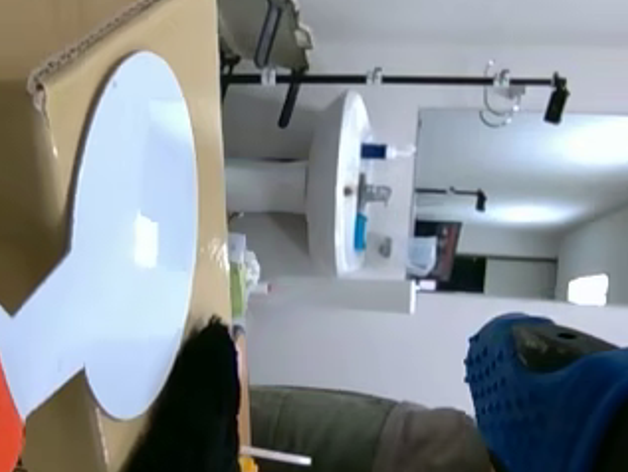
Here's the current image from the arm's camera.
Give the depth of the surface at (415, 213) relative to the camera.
2.61m
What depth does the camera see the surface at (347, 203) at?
2.31m
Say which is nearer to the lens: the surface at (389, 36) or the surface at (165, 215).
the surface at (165, 215)
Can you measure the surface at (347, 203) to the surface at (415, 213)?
0.37m
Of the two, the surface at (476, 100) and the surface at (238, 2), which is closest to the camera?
the surface at (238, 2)
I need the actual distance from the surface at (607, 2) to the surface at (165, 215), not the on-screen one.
2.26m
